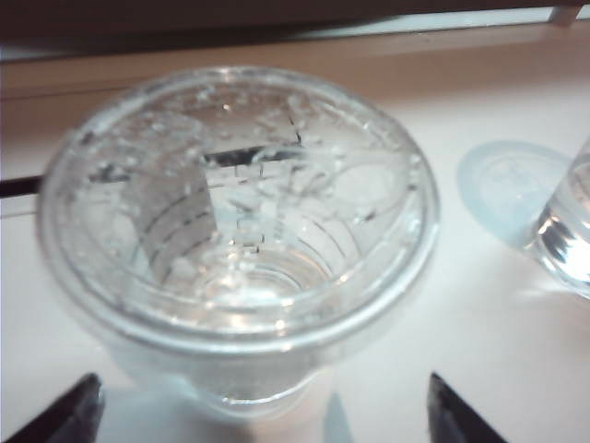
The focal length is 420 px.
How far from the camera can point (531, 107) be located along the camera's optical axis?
33.4 centimetres

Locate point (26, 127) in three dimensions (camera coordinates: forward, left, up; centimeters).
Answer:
(26.5, 17.5, 6.0)

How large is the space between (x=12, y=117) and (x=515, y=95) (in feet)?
1.21

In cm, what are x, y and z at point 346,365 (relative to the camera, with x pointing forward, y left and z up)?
(18.4, -1.9, -6.3)

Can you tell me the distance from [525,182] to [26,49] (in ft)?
1.21

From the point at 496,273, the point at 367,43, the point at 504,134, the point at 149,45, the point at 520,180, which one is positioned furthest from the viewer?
the point at 367,43

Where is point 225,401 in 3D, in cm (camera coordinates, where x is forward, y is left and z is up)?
(17.0, 3.1, -7.2)

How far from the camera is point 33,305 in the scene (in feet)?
0.62

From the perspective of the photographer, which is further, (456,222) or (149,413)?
(456,222)

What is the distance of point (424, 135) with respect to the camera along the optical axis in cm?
29.8

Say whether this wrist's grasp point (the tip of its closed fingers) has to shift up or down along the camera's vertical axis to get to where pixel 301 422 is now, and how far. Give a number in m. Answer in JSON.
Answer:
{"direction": "down", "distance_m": 0.041}

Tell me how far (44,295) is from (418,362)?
172 millimetres

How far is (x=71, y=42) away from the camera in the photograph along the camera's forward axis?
0.32m

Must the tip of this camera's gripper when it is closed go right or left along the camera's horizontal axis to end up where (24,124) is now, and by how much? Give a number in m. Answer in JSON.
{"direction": "left", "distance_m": 0.168}

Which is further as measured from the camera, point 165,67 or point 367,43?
point 367,43

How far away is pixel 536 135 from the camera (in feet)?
1.02

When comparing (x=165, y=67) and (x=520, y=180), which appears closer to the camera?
(x=520, y=180)

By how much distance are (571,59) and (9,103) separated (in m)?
0.47

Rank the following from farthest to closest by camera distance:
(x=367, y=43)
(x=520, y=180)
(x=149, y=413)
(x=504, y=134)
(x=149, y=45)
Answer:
(x=367, y=43) > (x=149, y=45) > (x=504, y=134) > (x=520, y=180) > (x=149, y=413)

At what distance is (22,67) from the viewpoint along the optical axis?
12.10 inches

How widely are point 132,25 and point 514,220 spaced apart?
288 mm

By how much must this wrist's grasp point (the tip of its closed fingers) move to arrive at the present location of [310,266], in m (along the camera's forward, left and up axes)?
(0.120, -0.013, 0.015)

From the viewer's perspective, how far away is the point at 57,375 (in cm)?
17.0

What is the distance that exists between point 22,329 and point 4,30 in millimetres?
214

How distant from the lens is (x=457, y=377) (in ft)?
0.61

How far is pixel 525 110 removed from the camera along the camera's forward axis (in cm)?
33.0

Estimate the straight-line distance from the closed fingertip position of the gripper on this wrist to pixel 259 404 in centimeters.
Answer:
8.3
